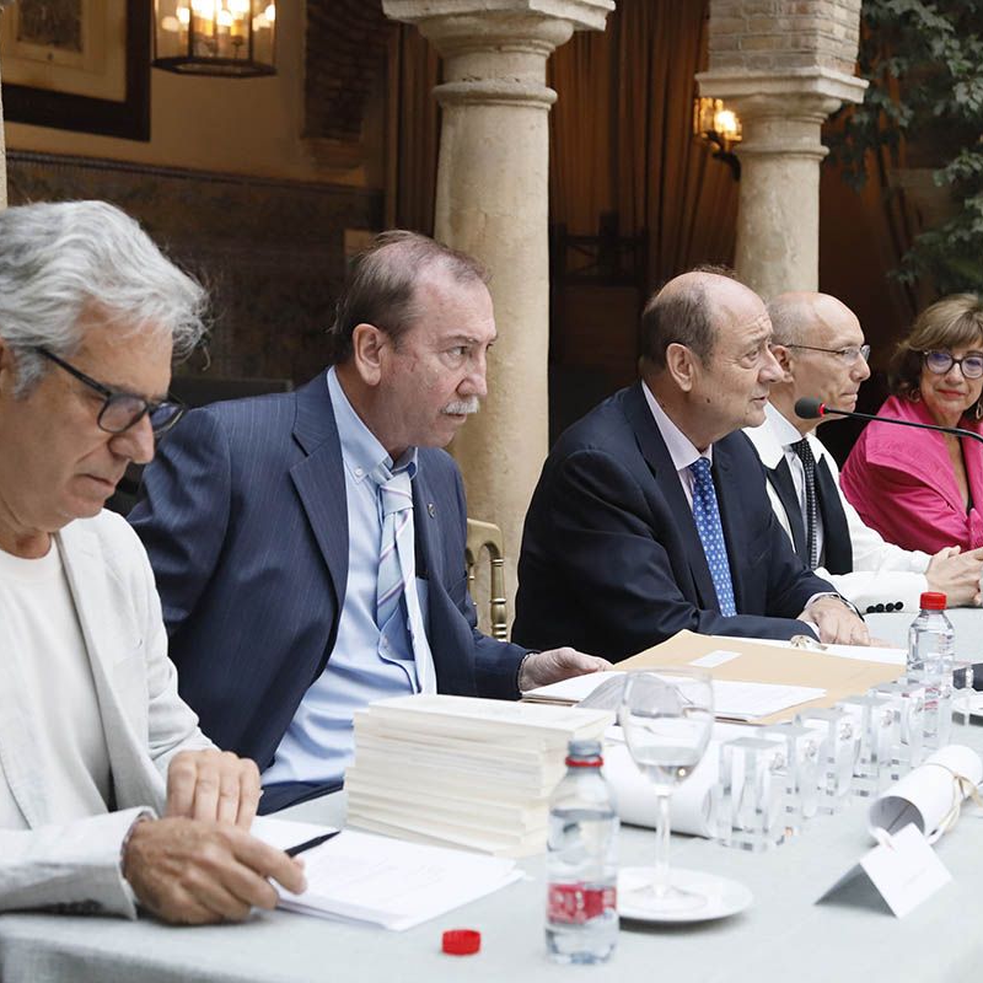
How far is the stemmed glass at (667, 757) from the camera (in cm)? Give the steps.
Edges: (665, 670), (665, 899)
Physical size across the line of sight ~ 22.2 cm
Size in pixels = 899 - 670 = 229 px
Focal length ~ 1800 px
Depth = focal length * physical size / size in pixels = 1800 * 22.2 / 229 = 174.5 cm
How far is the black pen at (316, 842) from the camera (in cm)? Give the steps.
Edges: (286, 854), (340, 830)
Physical size across the line of sight ~ 6.2 cm
Size in pixels = sqrt((340 - 286)**2 + (854 - 830)**2) = 59 px
Depth = focal length * physical size / size in pixels = 1800 * 6.2 / 59 = 189.2 cm
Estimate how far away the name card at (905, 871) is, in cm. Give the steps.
Edges: (880, 836), (926, 901)
Physical size across the line of sight ~ 8.1 cm
Size in pixels = sqrt((926 - 880)**2 + (901 - 836)**2) = 80 px
Depth = focal length * physical size / size in pixels = 1800 * 8.1 / 80 = 182.2 cm
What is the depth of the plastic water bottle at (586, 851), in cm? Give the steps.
Edges: (582, 739), (580, 964)
Physical size across the line of sight ~ 19.9 cm
Size in pixels = sqrt((582 - 580)**2 + (964 - 739)**2) = 225 px
Depth = focal length * physical size / size in pixels = 1800 * 19.9 / 225 = 159.2 cm
